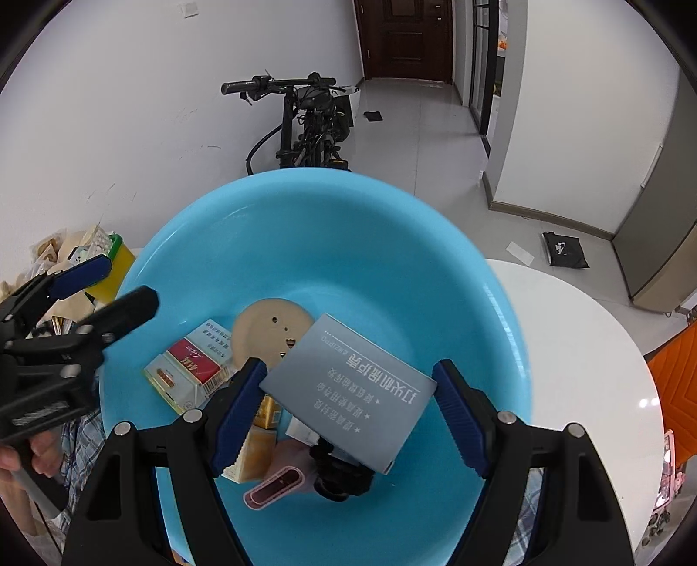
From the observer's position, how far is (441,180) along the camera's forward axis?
1510mm

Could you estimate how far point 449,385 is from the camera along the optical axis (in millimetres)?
91

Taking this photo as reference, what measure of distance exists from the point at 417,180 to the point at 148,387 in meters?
1.679

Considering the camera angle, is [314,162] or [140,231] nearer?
[140,231]

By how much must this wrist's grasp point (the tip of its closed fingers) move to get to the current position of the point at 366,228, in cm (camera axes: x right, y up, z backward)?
(1.2, 7.8, -4.3)

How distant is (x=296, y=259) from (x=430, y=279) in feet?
0.393

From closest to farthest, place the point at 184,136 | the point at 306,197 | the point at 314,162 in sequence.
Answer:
1. the point at 306,197
2. the point at 184,136
3. the point at 314,162

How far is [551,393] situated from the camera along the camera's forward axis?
215mm

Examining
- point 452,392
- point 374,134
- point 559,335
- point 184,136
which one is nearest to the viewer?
point 452,392

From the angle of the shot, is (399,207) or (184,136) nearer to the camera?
(399,207)

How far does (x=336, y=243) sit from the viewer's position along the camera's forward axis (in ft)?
0.652

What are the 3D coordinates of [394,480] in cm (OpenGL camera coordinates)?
(3.8, -14.9, -17.2)

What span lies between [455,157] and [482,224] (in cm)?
68.6

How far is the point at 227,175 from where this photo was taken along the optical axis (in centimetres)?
105.5

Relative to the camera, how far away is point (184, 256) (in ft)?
0.631

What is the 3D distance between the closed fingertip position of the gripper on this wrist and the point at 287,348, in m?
0.106

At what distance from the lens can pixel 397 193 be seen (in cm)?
15.1

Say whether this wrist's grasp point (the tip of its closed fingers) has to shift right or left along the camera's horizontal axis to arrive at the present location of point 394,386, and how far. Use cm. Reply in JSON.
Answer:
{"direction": "right", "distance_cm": 1.8}

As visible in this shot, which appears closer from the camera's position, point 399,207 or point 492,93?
point 399,207

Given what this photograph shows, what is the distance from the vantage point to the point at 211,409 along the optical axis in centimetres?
7.2

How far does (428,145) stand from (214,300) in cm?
202.4

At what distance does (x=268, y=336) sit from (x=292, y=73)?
186.9cm

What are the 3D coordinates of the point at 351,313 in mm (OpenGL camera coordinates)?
(4, -19, -246)

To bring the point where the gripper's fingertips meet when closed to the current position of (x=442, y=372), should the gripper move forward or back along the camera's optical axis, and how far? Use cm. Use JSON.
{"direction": "back", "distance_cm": 3.0}

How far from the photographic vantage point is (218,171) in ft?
3.243

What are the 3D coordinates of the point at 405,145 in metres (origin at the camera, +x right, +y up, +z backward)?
(0.442, 1.102, -1.766)

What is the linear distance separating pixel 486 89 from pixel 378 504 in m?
2.459
